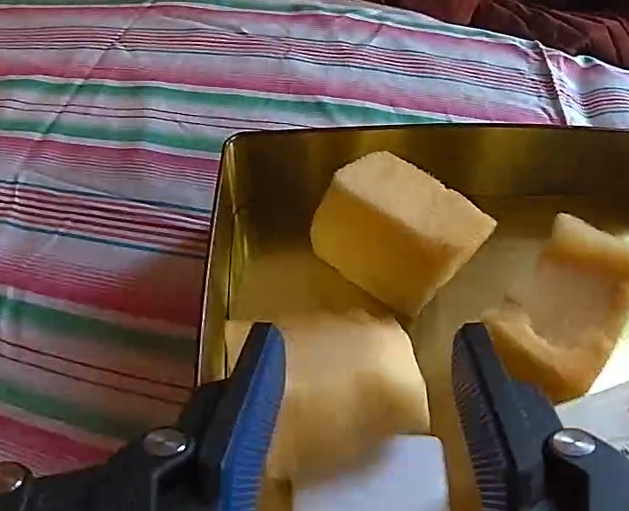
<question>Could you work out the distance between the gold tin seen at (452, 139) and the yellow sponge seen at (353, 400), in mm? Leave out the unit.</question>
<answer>149</answer>
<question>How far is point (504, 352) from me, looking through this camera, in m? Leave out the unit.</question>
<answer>0.211</answer>
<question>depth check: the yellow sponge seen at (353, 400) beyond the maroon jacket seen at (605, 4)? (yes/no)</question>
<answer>No.</answer>
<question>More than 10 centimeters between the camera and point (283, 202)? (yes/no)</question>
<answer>Yes.</answer>
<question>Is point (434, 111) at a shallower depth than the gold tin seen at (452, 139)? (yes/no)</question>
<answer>No.</answer>
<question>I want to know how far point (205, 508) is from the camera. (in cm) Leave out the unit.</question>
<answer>7.2</answer>
